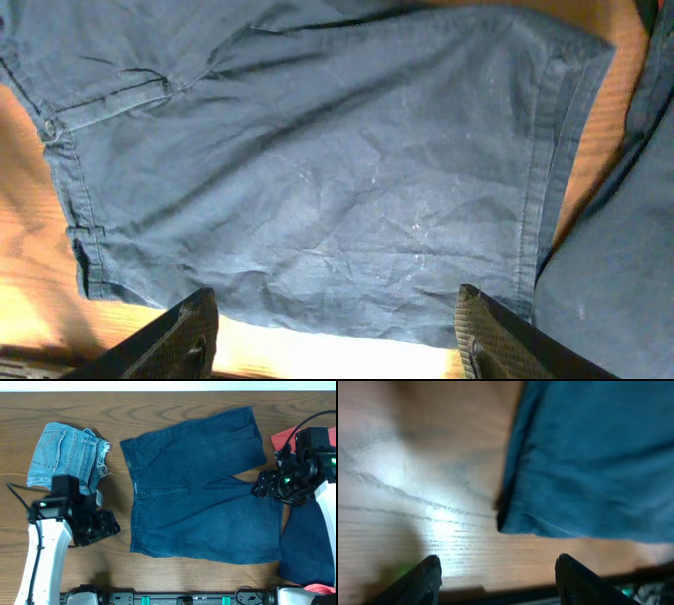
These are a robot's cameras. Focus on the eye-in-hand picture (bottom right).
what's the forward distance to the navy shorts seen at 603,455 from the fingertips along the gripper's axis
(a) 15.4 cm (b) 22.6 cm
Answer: a
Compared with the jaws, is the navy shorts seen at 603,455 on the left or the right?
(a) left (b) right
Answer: b
